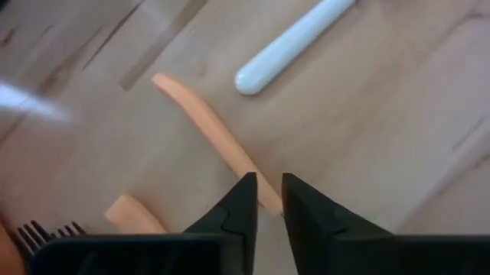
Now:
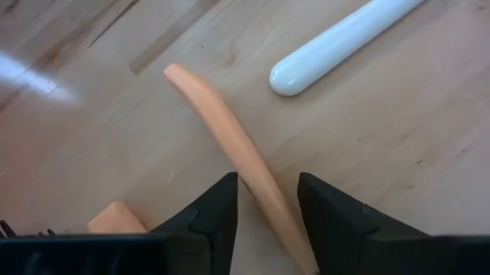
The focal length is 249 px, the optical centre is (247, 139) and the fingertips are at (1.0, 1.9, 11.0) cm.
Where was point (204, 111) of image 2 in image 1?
[190, 112]
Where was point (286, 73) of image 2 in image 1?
[248, 77]
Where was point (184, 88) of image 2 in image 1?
[171, 93]
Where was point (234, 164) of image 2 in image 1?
[222, 156]
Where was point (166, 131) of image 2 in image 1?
[158, 131]
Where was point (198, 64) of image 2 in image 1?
[178, 74]
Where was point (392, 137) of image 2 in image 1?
[329, 120]
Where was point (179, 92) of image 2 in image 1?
[167, 96]
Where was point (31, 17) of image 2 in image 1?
[27, 49]
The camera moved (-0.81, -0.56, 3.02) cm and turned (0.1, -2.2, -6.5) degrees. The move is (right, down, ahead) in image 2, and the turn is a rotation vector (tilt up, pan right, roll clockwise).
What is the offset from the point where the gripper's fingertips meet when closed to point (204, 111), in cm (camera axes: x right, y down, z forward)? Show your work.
In image 1: (190, 112)
Lens distortion: small
With the camera's turn undone = (190, 112) rotated by (-0.1, 2.2, 6.5) degrees = (203, 107)
Parallax in y = 107 − 111 = -4 px, too small to triangulate
Depth ≈ 11.2 cm
Right of the camera = (x − centre x) × depth ÷ focal length = (204 − 247) × 11.2 ÷ 249 = -1.9 cm
Down from the camera = (y − centre y) × depth ÷ focal length = (111 − 139) × 11.2 ÷ 249 = -1.3 cm
Offset = (right, down, depth) − fingertips = (-1.9, -1.3, 11.2) − (1.0, 1.9, 11.0) = (-2.9, -3.2, 0.2) cm
Between the fingers? no
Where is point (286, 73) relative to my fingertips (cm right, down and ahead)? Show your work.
In image 1: (248, 77)
Lens distortion: small
With the camera's turn undone = (248, 77) rotated by (-0.1, 2.2, 6.5) degrees = (265, 78)
Parallax in x = 265 − 286 = -21 px
Pixels from centre = 265 − 247 = 18 px
Depth = (focal length × move right − pixels from centre × move ahead) ÷ parallax = (249 × (-0.81) − 18 × 3.02) ÷ (-21) = (-201.69 − 54.36) ÷ (-21) = -256.05 ÷ (-21) = 12.2 cm
Right of the camera = (x − centre x) × depth ÷ focal length = (286 − 247) × 12.2 ÷ 249 = 1.9 cm
Down from the camera = (y − centre y) × depth ÷ focal length = (73 − 139) × 12.2 ÷ 249 = -3.2 cm
Offset = (right, down, depth) − fingertips = (1.9, -3.2, 12.2) − (1.0, 1.9, 11.0) = (0.9, -5.1, 1.2) cm
Between the fingers? no
